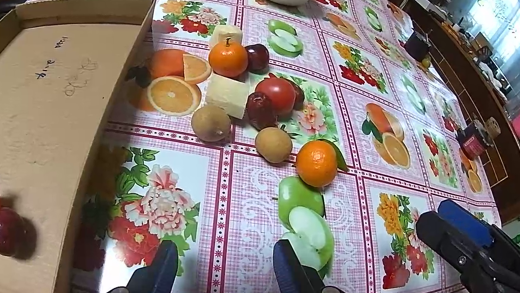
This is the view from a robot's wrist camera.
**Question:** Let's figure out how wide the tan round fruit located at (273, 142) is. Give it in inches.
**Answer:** 1.1 in

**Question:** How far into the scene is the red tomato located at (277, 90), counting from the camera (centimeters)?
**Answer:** 18.9 cm

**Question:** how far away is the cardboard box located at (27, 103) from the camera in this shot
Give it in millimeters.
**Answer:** 159 mm

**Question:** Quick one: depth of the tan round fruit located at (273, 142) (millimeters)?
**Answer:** 174 mm

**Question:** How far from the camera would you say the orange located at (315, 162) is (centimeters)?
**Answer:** 16.6 cm

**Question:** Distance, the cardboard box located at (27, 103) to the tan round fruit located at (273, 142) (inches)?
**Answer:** 8.5 in

